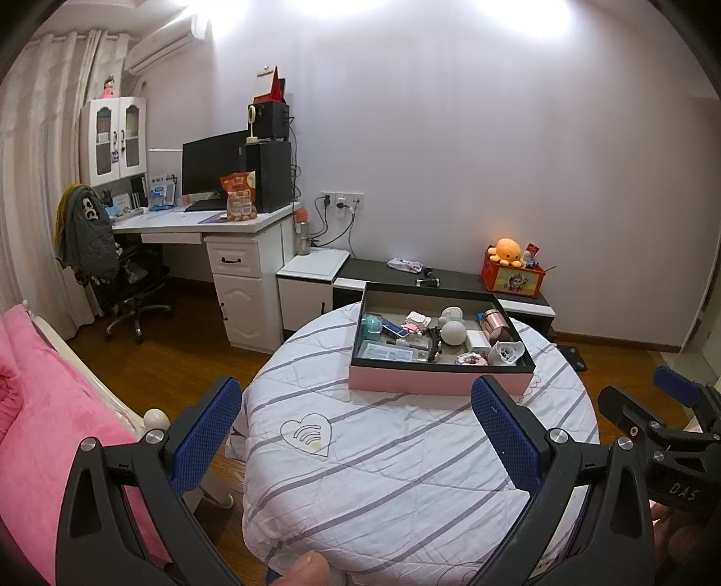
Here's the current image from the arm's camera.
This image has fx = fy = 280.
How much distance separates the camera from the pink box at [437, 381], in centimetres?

approximately 36.8 centimetres

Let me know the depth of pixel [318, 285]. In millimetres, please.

approximately 1376 millimetres

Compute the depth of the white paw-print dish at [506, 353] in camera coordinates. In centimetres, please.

approximately 41.7 centimetres

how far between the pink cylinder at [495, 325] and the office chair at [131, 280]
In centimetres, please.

approximately 189.3 centimetres

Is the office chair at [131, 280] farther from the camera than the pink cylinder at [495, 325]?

yes

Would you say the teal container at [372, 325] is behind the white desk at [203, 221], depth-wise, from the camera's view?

no

